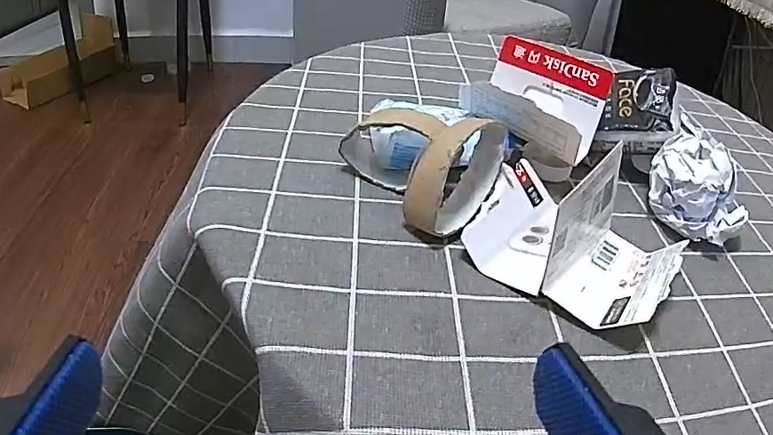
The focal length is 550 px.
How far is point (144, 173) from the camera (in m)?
1.247
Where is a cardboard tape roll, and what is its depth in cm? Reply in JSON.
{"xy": [439, 213], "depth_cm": 24.7}
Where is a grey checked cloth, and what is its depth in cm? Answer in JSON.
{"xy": [330, 361], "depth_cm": 18.2}
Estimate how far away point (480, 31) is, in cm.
106.6
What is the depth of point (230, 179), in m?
0.278
